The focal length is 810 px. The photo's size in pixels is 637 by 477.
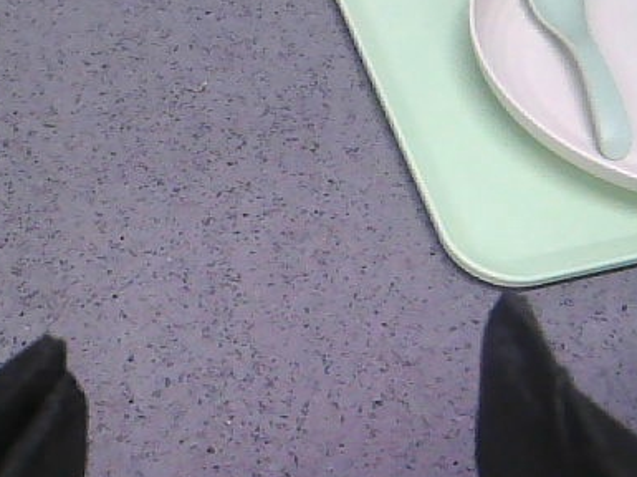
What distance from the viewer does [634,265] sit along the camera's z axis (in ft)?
1.291

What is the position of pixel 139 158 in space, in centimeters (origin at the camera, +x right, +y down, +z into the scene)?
(-9.2, -4.1, 41.5)

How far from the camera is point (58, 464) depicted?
0.328ft

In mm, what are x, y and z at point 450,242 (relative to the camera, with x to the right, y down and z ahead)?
(62, 2, 382)

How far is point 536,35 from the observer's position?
0.470 m

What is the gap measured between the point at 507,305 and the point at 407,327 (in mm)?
257

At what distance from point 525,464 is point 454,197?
0.314 metres

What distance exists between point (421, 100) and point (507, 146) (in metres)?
0.054

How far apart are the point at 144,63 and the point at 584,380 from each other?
0.284m

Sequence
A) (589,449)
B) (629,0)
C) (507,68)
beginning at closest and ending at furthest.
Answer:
(589,449) < (507,68) < (629,0)

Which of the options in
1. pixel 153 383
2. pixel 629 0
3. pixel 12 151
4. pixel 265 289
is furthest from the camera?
pixel 629 0

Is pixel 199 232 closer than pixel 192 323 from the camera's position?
No

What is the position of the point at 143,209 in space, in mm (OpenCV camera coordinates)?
(-86, -14, 397)

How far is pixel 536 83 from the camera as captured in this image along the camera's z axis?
449 mm

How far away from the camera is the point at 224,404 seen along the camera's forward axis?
342 mm

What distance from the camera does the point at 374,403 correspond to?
0.346 m

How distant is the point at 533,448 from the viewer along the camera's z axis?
0.098m

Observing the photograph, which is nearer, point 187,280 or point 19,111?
point 187,280

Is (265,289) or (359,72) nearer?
(265,289)

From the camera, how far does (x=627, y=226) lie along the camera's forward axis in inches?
15.86

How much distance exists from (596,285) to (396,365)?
105 millimetres

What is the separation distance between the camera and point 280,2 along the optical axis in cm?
48.9

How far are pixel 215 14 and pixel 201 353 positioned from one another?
0.224 m
